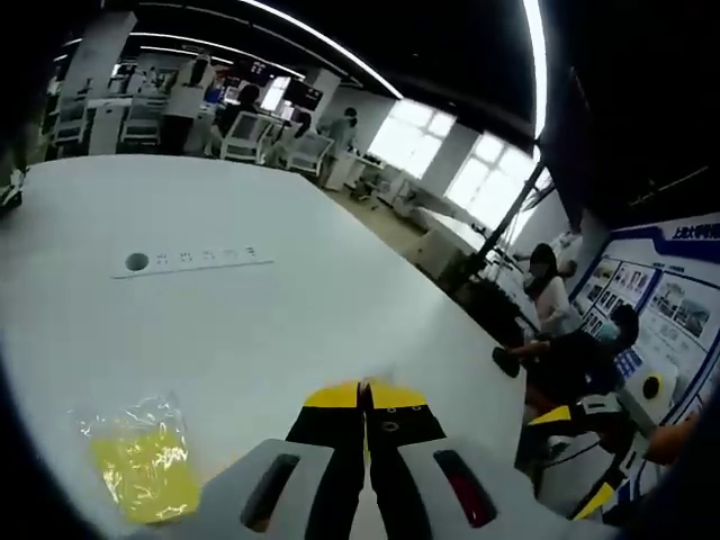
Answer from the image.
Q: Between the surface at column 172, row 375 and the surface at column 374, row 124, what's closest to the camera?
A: the surface at column 172, row 375
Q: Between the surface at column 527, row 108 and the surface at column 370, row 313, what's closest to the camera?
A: the surface at column 370, row 313
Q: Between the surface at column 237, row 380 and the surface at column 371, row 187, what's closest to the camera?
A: the surface at column 237, row 380
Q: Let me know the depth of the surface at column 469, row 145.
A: around 13.3 feet
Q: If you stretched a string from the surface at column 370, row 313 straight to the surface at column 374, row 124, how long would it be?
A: around 19.4 feet
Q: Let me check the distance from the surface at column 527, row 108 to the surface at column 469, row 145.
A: around 5.8 feet
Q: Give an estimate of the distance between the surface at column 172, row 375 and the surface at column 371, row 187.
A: around 15.2 feet
